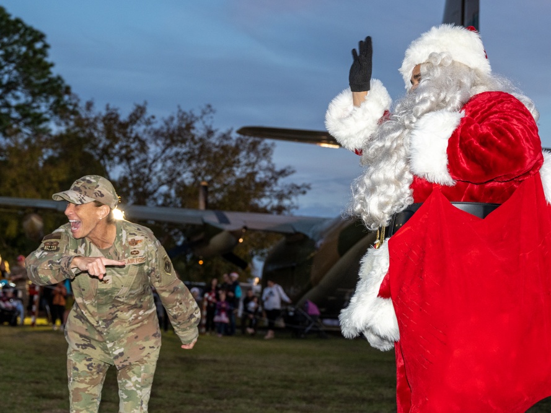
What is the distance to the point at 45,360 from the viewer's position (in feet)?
37.0

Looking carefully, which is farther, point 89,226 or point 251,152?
point 251,152

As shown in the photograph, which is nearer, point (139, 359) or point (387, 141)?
point (387, 141)

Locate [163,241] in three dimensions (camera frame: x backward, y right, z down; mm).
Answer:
(-31701, -4842, 1525)

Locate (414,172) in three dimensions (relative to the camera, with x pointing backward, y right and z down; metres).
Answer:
(-3.29, 0.62, -0.15)

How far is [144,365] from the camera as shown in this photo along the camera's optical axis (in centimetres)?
447

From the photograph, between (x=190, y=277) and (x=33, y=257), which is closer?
(x=33, y=257)

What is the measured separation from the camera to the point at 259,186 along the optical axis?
34.8 metres

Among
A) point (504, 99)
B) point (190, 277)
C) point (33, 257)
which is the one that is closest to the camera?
point (504, 99)

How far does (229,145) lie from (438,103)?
104 ft

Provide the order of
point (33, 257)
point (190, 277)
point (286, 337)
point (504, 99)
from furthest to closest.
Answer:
point (190, 277)
point (286, 337)
point (33, 257)
point (504, 99)

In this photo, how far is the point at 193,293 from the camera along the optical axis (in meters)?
21.1

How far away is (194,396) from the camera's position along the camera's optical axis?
8.38 meters

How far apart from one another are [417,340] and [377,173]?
2.84 feet

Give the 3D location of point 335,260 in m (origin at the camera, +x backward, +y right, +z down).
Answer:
(-17.91, 1.47, 1.33)

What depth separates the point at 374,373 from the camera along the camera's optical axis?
10954 mm

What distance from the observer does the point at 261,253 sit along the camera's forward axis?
114ft

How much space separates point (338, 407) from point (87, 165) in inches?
1148

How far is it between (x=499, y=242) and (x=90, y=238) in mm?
2465

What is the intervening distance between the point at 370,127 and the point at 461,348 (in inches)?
53.6

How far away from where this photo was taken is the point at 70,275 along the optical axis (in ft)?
13.5

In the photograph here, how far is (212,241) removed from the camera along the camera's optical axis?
2023cm

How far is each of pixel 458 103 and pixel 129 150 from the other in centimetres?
3225
